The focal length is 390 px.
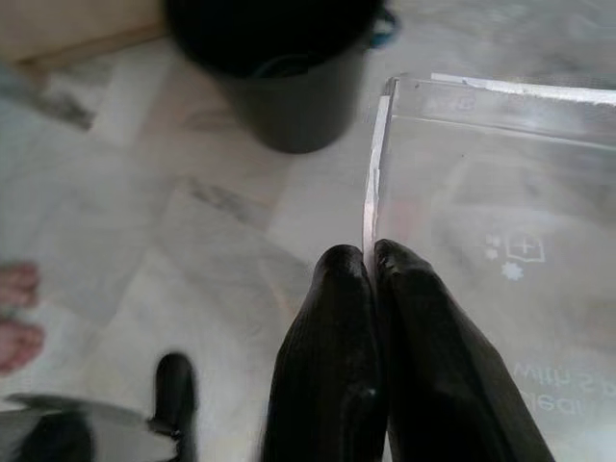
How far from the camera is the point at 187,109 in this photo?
831mm

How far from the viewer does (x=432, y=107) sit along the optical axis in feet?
0.432

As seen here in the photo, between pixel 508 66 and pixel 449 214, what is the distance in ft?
2.784

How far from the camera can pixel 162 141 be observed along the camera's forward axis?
2.708 feet

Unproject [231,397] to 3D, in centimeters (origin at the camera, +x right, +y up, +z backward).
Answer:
(-13.0, -29.7, -68.3)

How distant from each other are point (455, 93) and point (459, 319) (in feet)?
0.299

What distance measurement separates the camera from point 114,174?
82.7 centimetres

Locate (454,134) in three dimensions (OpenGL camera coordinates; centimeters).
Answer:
(5.1, 3.2, -13.5)

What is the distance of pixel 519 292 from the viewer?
12.2 cm

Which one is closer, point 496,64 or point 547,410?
point 547,410

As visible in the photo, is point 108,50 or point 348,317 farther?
point 108,50

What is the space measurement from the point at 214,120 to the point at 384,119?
2.484 ft

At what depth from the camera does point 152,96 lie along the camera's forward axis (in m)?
0.842

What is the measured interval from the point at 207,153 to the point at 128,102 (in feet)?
0.718

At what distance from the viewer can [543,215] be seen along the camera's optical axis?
129mm

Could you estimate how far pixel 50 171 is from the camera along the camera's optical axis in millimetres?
846

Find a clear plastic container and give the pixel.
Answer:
(491,232)

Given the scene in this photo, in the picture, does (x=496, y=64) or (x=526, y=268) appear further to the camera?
(x=496, y=64)
